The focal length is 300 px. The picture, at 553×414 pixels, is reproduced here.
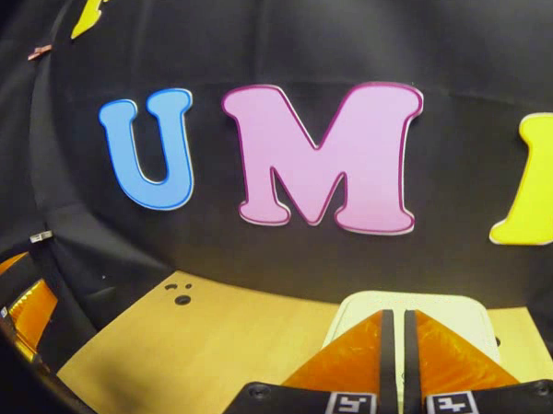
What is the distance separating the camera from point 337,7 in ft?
1.19

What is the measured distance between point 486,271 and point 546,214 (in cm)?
19.3

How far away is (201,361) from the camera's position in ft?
2.02

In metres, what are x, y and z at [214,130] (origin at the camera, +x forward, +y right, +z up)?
(0.549, -0.130, 0.159)

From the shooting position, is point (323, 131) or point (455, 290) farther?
point (455, 290)

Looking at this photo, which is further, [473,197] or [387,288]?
[387,288]

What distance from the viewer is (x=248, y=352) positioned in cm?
63.6

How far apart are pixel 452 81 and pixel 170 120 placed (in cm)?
53.2

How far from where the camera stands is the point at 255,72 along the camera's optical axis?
0.46 m

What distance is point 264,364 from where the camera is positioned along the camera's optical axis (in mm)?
591

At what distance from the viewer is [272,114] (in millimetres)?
486

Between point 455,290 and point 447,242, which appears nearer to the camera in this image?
point 447,242

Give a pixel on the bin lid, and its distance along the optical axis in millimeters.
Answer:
[409, 304], 363 millimeters

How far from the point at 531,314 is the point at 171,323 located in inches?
38.95

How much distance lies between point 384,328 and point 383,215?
409 mm

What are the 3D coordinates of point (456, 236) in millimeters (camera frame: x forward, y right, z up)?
(467, 325, -68)

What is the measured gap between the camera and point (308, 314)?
74.8 centimetres

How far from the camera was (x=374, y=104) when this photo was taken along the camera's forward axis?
411 mm
